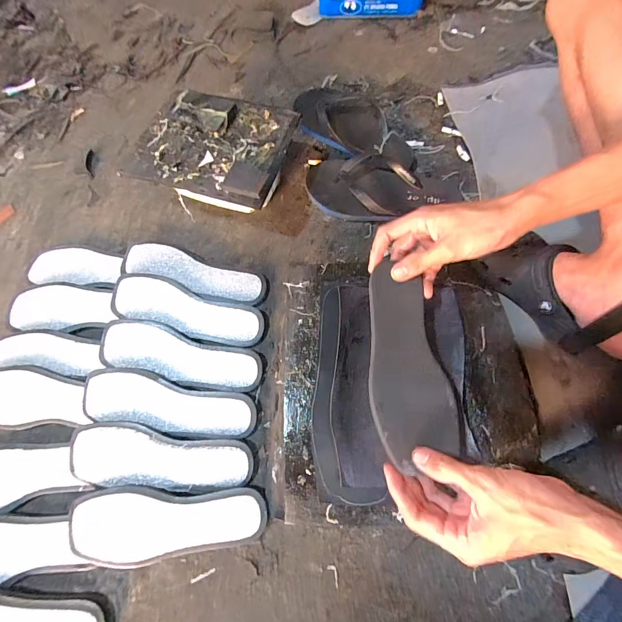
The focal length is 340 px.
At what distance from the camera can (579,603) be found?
15.03 inches

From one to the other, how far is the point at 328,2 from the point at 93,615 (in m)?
1.137

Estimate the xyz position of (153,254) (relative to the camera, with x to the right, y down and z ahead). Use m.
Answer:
(-0.250, -0.090, 0.542)

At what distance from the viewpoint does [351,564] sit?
0.410 meters

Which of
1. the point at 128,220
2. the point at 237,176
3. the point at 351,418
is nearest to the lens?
the point at 351,418

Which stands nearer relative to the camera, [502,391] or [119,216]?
[502,391]

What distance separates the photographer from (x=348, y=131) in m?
0.617

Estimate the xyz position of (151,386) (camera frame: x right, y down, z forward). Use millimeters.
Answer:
(-218, 103, 466)

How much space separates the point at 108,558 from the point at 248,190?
49.0 centimetres

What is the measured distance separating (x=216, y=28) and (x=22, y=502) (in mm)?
932

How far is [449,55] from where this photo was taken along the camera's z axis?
742 mm

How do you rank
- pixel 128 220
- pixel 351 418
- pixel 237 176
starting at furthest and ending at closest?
pixel 128 220 → pixel 237 176 → pixel 351 418

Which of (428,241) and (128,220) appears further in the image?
(128,220)

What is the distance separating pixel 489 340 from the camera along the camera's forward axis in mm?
448

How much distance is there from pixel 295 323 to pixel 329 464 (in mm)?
183

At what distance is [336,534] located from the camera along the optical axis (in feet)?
1.385

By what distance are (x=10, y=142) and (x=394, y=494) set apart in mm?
922

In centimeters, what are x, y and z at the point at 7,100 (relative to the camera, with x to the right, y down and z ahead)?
(-65.6, -45.5, 73.6)

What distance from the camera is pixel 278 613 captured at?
392 mm

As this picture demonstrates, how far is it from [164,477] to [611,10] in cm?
75.0

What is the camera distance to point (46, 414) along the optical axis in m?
0.476

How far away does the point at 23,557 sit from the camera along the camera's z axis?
41.9 cm
